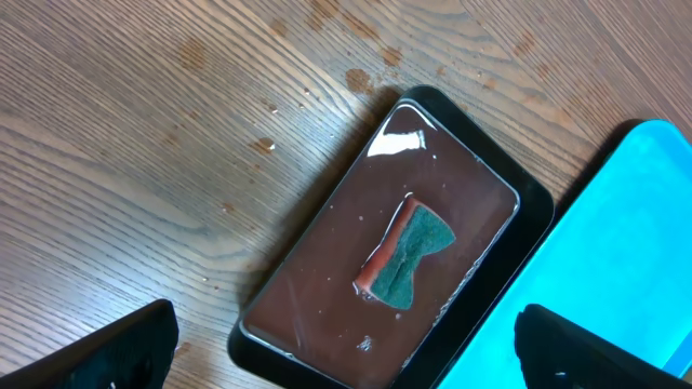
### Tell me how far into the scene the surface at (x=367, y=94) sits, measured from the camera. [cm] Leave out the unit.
30.4

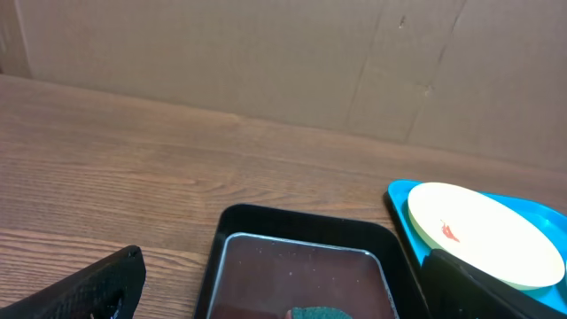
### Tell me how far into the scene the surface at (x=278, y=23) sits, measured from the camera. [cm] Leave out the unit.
52.6

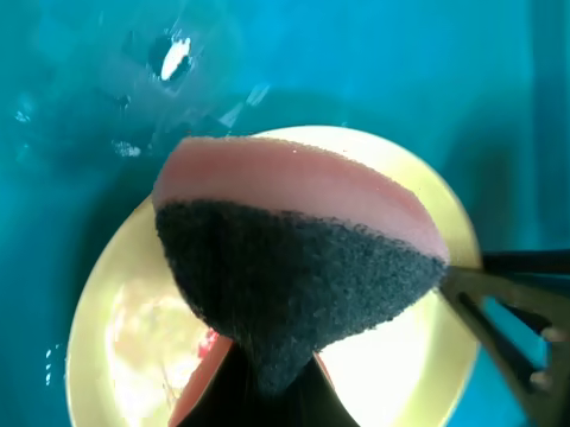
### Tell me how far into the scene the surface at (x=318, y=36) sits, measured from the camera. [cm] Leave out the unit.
16.3

